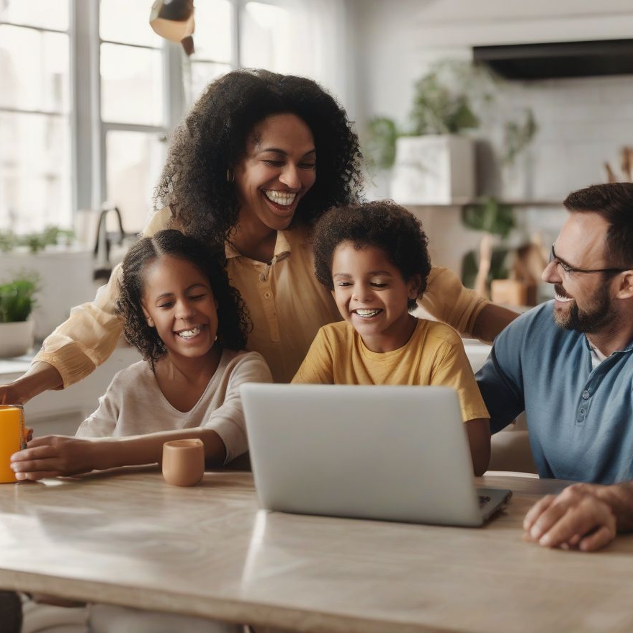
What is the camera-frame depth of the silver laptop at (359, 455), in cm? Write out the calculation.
Edges: (252, 476), (508, 491)
Actual size across the view ≈ 34.7 cm
Apparent size = √((508 − 252)² + (491 − 476)²) = 256 px
Focal length ≈ 1080 px
Distance from the camera = focal length × actual size ÷ apparent size = 1080 × 34.7 ÷ 256 = 146.4 cm
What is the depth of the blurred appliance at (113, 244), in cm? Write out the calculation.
Edges: (134, 230), (98, 284)
Actual size across the view ≈ 28.6 cm
Apparent size = √((134 − 98)² + (284 − 230)²) = 65 px
Distance from the camera = focal length × actual size ÷ apparent size = 1080 × 28.6 ÷ 65 = 475.2 cm
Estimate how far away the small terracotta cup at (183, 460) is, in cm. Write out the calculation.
Edges: (183, 439), (183, 487)
Actual size across the view ≈ 7.5 cm
Apparent size = 487 − 439 = 48 px
Distance from the camera = focal length × actual size ÷ apparent size = 1080 × 7.5 ÷ 48 = 168.8 cm
